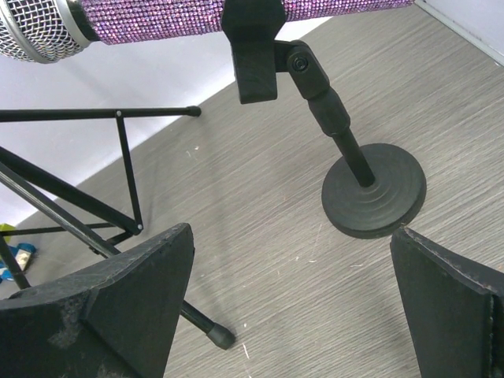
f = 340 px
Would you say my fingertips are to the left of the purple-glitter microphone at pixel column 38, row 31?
no
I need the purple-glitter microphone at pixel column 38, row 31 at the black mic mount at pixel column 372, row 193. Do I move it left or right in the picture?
right
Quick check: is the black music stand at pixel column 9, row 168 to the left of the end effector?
yes
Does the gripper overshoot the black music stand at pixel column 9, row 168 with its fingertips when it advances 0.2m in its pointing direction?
yes
